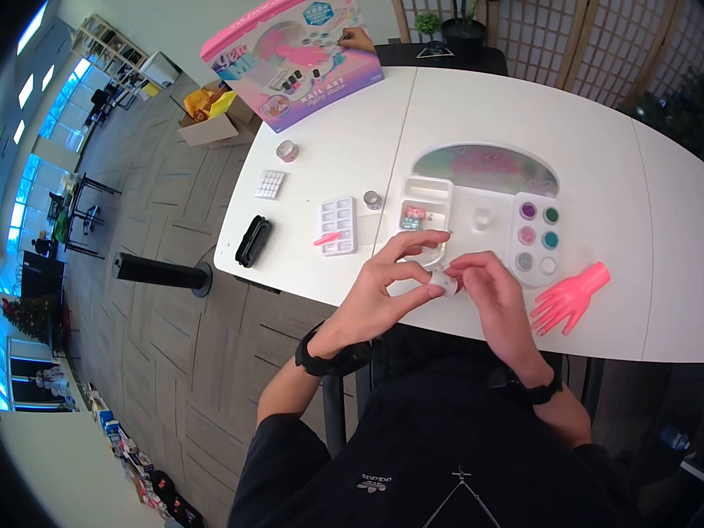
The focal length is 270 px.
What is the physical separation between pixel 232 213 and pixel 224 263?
0.126m

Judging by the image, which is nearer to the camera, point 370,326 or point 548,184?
point 370,326

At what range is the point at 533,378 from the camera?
239 mm

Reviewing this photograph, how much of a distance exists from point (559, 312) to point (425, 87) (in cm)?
55.9

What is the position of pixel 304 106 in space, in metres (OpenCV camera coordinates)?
(-0.123, -0.382, 0.574)

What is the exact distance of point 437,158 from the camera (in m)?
0.423

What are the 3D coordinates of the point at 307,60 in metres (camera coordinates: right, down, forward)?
(-0.105, -0.430, 0.452)

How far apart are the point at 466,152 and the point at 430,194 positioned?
0.334 feet

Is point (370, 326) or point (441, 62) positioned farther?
point (441, 62)

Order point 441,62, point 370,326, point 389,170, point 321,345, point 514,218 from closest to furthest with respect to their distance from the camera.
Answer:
point 370,326
point 321,345
point 514,218
point 389,170
point 441,62

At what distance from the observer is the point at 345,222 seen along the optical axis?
51.0 cm

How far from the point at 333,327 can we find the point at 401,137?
16.34 inches

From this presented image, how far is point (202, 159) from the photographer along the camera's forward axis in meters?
1.944

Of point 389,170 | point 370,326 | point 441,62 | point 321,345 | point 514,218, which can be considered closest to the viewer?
point 370,326

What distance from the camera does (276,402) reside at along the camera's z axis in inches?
13.86

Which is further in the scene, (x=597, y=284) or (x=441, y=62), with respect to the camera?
(x=441, y=62)

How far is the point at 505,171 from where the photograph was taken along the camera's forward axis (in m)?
0.393

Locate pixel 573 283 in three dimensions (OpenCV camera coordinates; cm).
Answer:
(37.4, 3.7, 34.6)

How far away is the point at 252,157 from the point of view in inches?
25.16

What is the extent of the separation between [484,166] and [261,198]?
0.483 m

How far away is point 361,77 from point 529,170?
1.441ft

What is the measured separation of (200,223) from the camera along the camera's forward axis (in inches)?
72.59

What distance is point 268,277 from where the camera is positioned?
57.1 centimetres
